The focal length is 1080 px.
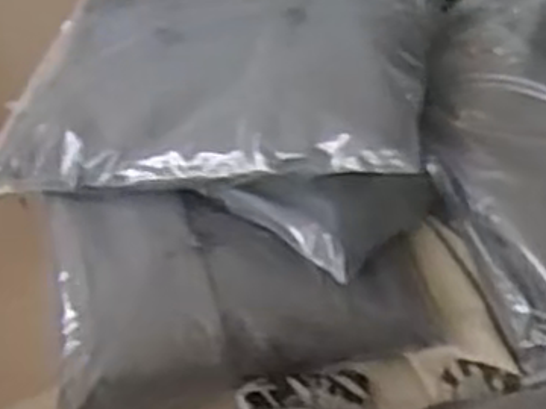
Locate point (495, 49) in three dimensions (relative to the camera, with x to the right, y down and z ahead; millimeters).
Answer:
(171, -120, 824)

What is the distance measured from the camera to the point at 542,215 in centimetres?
75.8

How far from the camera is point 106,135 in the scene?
0.834m

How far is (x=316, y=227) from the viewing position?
0.776m

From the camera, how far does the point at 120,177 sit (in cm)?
82.9

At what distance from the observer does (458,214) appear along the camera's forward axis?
79.3cm

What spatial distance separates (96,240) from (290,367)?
18.1cm

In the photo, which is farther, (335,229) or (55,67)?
(55,67)

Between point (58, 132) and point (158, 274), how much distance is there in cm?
14.9

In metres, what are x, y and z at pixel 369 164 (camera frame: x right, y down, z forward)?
(0.066, -0.028, 0.742)

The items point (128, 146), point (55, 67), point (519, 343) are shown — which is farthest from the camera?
point (55, 67)

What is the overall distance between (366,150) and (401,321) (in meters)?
0.127

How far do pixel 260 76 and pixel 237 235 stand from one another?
12.0 centimetres

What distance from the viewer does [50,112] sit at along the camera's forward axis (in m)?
0.871

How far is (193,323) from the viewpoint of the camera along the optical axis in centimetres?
75.5

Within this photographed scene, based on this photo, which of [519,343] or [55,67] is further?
[55,67]

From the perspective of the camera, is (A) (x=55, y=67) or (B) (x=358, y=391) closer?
(B) (x=358, y=391)

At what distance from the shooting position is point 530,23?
83.2 centimetres

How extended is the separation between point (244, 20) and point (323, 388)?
30.1 cm

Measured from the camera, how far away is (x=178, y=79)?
0.842 m

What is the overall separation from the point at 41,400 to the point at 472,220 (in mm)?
336

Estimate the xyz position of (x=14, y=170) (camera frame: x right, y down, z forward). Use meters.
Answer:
(-0.206, -0.027, 0.862)

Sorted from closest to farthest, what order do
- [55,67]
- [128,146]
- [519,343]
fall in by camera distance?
[519,343] < [128,146] < [55,67]
